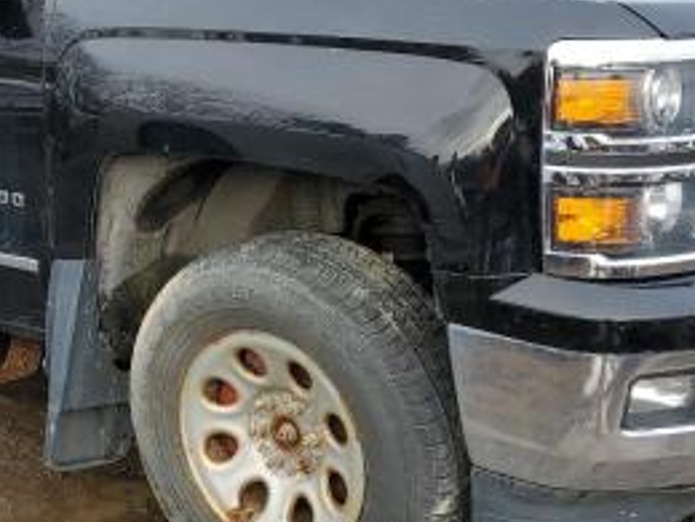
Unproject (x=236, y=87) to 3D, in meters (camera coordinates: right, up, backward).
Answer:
(-0.25, 0.39, -3.05)

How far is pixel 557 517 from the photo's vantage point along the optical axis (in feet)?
9.70

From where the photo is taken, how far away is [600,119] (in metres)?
2.65

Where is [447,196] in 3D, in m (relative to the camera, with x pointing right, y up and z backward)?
(0.20, 0.13, -2.79)

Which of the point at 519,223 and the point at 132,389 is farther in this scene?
the point at 132,389

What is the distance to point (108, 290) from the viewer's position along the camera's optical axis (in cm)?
354

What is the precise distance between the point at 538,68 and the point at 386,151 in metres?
0.36

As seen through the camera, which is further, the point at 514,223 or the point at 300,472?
the point at 300,472

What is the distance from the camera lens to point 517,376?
2.79 metres

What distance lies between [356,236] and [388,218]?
130 mm

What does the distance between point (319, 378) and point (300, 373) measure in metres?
0.10

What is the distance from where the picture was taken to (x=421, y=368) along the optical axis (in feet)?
9.76

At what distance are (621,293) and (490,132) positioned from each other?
0.39 metres

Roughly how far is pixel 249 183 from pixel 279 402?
574mm

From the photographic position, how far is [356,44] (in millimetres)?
2895

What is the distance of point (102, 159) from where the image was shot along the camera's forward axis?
3344 mm

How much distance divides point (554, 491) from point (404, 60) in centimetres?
92

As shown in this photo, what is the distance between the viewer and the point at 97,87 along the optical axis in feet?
10.8

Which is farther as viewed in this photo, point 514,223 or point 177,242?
point 177,242

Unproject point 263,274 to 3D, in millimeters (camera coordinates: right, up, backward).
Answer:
(-190, -30, -3112)

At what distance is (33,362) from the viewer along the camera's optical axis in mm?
4351
